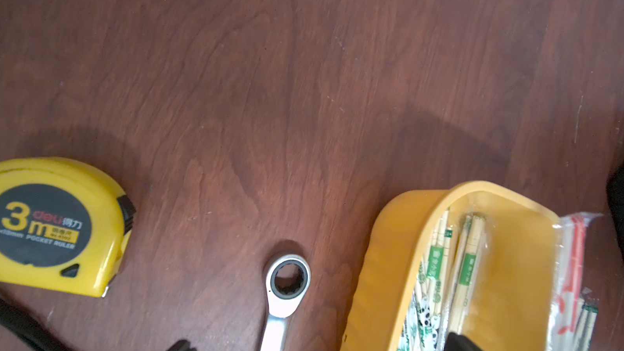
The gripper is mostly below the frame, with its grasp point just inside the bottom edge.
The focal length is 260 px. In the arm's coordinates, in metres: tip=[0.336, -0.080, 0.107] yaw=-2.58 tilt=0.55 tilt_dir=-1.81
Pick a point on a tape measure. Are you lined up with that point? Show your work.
Tape measure: pixel (44, 214)
Going straight down, the gripper lands at: (274, 264)
Gap right in the image ~ -0.102 m
Gap up in the image ~ 0.041 m
Image right, in the arm's axes = (cos(yaw), sin(yaw)) = (cos(-2.58), sin(-2.58)) = (-0.846, -0.533)
Image up, in the arm's axes = (-sin(yaw), cos(yaw)) = (0.533, -0.846)
Move = gap right * image right + gap up * image up = -0.102 * (-0.846, -0.533) + 0.041 * (0.533, -0.846) = (0.108, 0.020) m
Target = tip + move = (0.336, -0.080) + (0.108, 0.020) = (0.444, -0.060) m
Distance to move = sqrt(0.108**2 + 0.020**2) = 0.110 m
Lined up (within 0.02 m)? 0.110 >= 0.02, so no
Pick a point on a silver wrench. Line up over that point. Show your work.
Silver wrench: pixel (283, 297)
Going straight down, the gripper lands at: (274, 264)
Gap right in the image ~ 0.006 m
Gap up in the image ~ -0.023 m
Image right, in the arm's axes = (cos(yaw), sin(yaw)) = (cos(-2.58), sin(-2.58)) = (-0.846, -0.533)
Image up, in the arm's axes = (-sin(yaw), cos(yaw)) = (0.533, -0.846)
Move = gap right * image right + gap up * image up = 0.006 * (-0.846, -0.533) + (-0.023) * (0.533, -0.846) = (-0.017, 0.016) m
Target = tip + move = (0.336, -0.080) + (-0.017, 0.016) = (0.319, -0.064) m
Distance to move = sqrt((-0.017)**2 + 0.016**2) = 0.023 m
Lined up already (within 0.02 m)? 0.023 >= 0.02, so no
